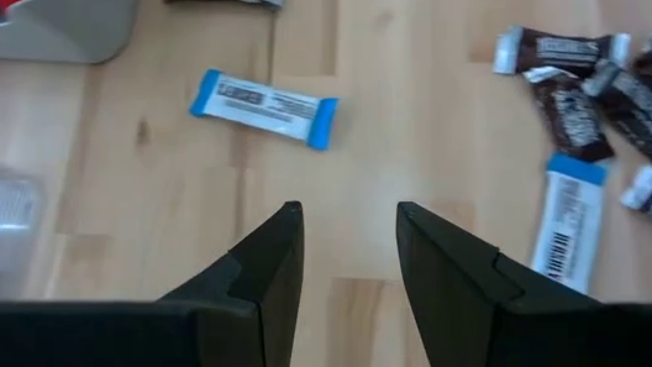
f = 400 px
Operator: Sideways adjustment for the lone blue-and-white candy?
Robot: left by 42 mm
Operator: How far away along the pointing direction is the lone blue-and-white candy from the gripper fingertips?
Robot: about 150 mm
